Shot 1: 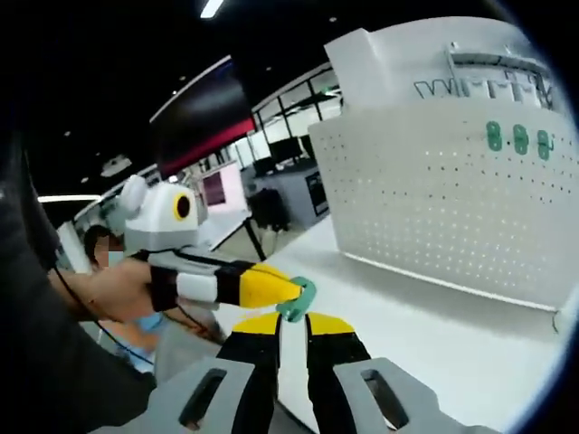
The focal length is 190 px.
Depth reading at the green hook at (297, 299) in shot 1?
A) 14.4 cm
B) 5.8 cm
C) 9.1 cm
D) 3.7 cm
A
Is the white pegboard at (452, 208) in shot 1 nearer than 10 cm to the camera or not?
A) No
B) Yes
A
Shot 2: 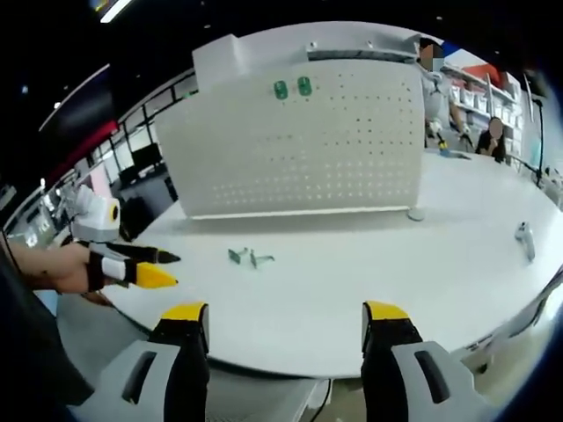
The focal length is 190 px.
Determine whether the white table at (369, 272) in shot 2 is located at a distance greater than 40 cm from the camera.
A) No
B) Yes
A
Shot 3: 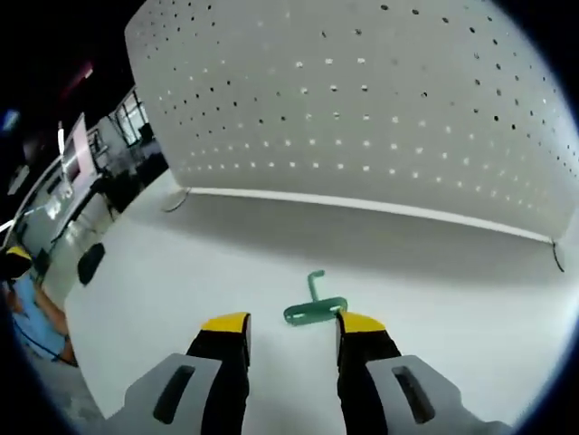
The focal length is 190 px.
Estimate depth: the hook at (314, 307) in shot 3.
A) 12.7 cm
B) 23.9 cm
A
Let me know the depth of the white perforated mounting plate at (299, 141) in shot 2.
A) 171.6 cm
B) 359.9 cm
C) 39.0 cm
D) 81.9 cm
C
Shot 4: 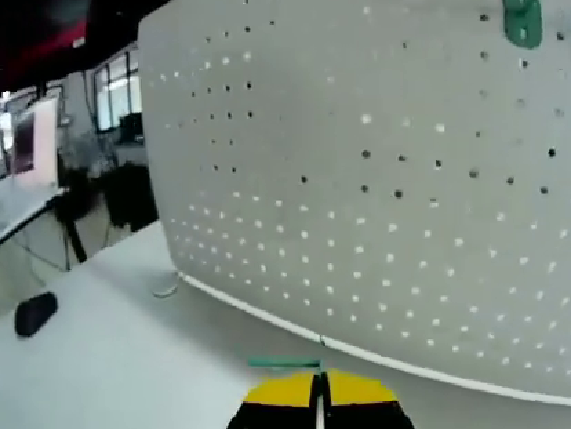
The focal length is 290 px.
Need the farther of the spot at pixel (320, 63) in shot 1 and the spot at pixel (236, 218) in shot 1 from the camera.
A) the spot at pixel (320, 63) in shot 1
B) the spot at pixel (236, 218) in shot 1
A
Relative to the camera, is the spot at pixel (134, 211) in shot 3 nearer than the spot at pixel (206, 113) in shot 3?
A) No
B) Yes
A
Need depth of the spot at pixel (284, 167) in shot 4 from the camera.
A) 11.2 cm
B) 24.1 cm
B
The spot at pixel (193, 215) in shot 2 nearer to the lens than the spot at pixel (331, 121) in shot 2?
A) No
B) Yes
A
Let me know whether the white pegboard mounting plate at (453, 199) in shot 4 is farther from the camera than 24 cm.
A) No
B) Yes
A
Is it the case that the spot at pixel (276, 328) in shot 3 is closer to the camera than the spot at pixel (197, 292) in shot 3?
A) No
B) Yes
B
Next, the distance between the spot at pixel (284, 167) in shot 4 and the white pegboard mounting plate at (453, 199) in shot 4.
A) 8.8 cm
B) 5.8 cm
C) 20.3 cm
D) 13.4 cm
D
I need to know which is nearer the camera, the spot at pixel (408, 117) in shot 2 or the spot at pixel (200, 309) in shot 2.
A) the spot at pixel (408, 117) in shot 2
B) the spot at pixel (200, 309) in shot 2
B
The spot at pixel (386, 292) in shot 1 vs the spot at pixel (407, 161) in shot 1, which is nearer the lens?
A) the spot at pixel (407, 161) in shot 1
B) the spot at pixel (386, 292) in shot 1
A
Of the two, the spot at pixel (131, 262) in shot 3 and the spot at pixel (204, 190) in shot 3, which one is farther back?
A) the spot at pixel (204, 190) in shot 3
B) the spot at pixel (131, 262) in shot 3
A
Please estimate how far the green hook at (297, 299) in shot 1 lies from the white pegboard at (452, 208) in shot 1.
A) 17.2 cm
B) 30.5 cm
B
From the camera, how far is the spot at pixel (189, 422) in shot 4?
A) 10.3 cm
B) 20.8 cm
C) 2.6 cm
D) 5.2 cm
B
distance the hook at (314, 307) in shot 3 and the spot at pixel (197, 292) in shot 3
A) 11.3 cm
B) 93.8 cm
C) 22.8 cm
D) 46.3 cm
A
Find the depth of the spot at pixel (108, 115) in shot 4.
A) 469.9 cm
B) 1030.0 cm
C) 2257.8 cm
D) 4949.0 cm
A
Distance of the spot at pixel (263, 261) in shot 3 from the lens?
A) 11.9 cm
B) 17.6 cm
B
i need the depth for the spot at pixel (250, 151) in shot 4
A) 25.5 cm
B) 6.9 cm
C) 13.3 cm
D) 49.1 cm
A
